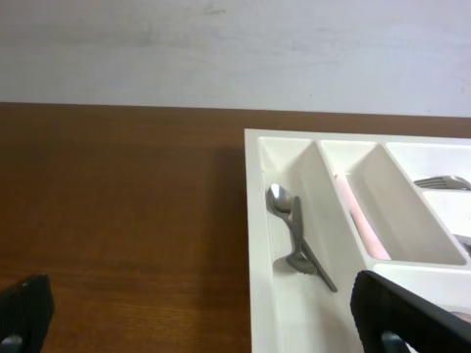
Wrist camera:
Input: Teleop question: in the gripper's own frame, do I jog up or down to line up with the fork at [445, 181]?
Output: To aim directly at the fork at [445, 181], the end effector must shift, in its own frame, down.
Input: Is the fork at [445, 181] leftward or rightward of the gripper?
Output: Relative to the gripper, the fork at [445, 181] is on the right.
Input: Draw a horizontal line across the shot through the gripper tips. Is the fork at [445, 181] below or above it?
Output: In the shot, the fork at [445, 181] is above the gripper tips.
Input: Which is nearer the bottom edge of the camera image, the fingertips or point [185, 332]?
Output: Point [185, 332] is nearer the bottom of the camera image than the fingertips.
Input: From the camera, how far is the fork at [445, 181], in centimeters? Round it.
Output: From the viewpoint of this photo, the fork at [445, 181] is 40 centimetres away.
